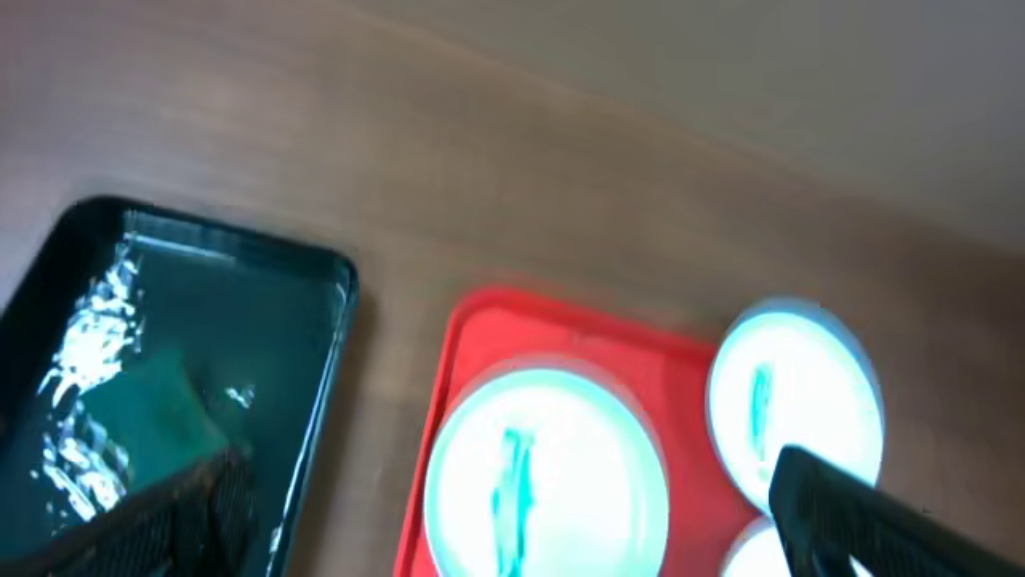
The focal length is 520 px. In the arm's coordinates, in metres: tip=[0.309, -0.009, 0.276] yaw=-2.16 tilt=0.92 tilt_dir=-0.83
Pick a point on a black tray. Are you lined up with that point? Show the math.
Black tray: pixel (157, 279)
Where the gripper would land if lowered vertically: (379, 506)
Gap right in the image ≈ -0.167 m
Gap up in the image ≈ 0.142 m
Image right, in the arm's axes = (cos(yaw), sin(yaw)) = (cos(-2.16), sin(-2.16)) = (-0.556, -0.831)
Image up, in the arm's axes = (-sin(yaw), cos(yaw)) = (0.831, -0.556)
Move = gap right · image right + gap up · image up = -0.167 · (-0.556, -0.831) + 0.142 · (0.831, -0.556) = (0.211, 0.060) m
Target = tip + move = (0.309, -0.009) + (0.211, 0.060) = (0.520, 0.051) m
Distance to move = √(0.211² + 0.060²) = 0.219 m
Lined up (within 0.02 m)? 0.219 ≥ 0.02, so no
